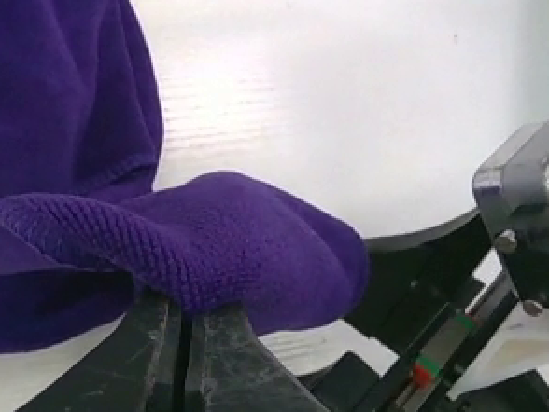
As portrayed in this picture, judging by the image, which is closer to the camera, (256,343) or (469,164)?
(256,343)

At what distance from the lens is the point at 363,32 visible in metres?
0.42

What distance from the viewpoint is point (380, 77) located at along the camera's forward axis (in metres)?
0.42

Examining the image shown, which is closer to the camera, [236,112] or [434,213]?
[236,112]

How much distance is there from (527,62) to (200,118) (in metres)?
0.24

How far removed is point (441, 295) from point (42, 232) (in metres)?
0.19

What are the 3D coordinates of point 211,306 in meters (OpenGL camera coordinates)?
(-0.010, -0.017, -0.120)

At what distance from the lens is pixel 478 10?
466 millimetres

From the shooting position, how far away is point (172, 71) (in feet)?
1.17

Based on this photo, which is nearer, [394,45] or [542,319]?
[542,319]

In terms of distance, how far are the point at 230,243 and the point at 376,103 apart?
11.70 inches

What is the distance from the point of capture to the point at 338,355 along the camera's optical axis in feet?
1.31

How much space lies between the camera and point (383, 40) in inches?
16.78

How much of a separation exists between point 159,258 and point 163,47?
0.25 m

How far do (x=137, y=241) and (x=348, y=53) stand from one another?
304mm

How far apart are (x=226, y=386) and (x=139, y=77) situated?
10.82 inches

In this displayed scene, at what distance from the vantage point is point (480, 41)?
1.528 ft

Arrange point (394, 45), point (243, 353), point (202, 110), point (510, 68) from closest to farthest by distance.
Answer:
point (243, 353)
point (202, 110)
point (394, 45)
point (510, 68)

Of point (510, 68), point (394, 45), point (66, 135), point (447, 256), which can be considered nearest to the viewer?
point (447, 256)

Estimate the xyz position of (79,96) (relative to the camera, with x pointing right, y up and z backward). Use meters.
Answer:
(-0.086, 0.049, -0.317)

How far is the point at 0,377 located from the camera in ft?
1.01

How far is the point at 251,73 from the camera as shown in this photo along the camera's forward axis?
14.97 inches

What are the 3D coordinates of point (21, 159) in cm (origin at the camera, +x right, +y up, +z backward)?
(-10.6, 2.0, -30.0)
